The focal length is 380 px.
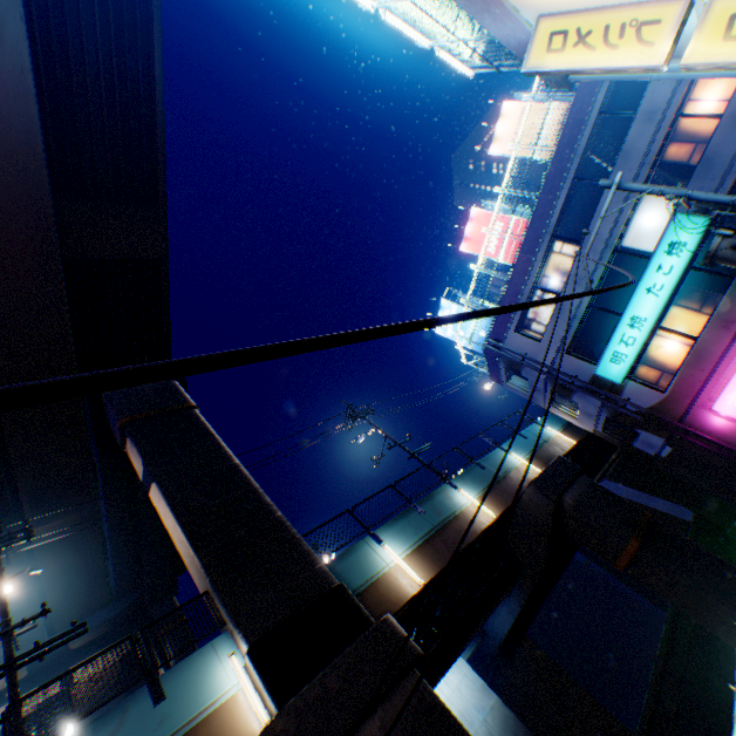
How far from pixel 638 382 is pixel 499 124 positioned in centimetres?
1646

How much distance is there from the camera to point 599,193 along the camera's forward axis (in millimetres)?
18212

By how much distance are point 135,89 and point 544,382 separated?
2351 centimetres

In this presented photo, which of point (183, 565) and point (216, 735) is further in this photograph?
point (183, 565)

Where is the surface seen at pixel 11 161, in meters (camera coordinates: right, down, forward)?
(-11.59, -6.73, 12.18)

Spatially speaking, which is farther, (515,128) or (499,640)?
(515,128)

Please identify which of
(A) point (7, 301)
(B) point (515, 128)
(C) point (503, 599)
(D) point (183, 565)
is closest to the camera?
(A) point (7, 301)

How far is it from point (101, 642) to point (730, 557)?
48.6 metres

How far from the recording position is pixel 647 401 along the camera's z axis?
17.8 meters

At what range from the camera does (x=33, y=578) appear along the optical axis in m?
20.4

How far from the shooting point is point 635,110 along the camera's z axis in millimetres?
16707

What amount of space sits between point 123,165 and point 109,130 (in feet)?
4.07

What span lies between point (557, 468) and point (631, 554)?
179 inches

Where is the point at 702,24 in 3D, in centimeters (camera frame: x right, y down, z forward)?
(522, -535, 579)

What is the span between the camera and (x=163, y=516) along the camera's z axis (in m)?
13.4

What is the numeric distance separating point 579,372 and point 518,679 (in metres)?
17.3

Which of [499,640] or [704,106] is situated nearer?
[704,106]

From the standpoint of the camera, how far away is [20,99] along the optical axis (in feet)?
38.5

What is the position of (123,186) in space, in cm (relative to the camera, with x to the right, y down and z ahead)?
(-1030, -765, 1580)

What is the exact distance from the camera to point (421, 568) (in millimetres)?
13152

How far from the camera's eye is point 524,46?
877cm

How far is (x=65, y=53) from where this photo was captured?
13070mm

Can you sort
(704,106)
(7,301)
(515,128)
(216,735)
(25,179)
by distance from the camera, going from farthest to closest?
(515,128) → (704,106) → (7,301) → (25,179) → (216,735)
